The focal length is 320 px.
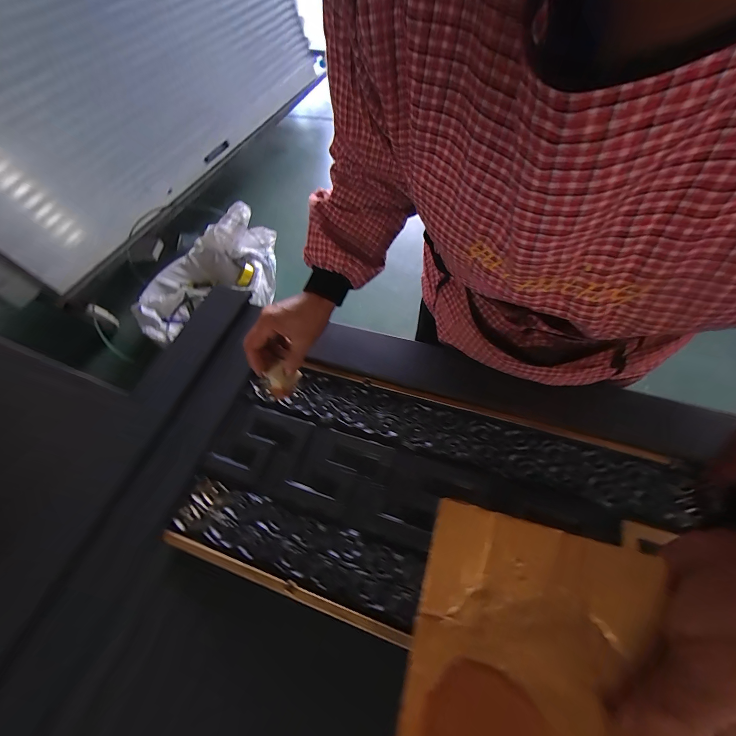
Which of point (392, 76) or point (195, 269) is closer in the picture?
point (392, 76)

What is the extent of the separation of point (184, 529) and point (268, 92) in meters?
2.25

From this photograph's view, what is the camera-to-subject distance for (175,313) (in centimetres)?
133.0

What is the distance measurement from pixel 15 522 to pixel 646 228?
5.624 ft

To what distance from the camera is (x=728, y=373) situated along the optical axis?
1.17 metres

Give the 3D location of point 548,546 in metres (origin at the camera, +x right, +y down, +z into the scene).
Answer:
(0.095, 0.094, 0.168)

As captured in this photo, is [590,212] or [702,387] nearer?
[590,212]

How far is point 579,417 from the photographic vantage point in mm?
513

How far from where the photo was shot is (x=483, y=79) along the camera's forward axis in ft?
0.55

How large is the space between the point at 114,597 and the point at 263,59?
2.32 m

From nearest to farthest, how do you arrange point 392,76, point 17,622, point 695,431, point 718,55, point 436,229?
point 718,55
point 392,76
point 436,229
point 17,622
point 695,431

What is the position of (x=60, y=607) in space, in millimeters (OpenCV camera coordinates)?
(-302, 235, 313)

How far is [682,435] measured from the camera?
0.41 metres

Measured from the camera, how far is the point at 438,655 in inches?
5.93

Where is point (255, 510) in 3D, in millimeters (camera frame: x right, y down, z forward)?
(-133, 169, 377)

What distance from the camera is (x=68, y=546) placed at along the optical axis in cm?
33.5

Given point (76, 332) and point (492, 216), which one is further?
point (76, 332)

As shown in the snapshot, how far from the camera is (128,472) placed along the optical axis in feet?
1.24

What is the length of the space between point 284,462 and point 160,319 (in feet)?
3.81

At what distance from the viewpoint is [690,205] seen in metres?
0.15

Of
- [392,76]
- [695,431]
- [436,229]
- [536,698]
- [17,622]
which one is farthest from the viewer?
[695,431]

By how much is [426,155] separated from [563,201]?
0.364 ft

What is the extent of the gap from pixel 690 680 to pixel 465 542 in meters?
0.10
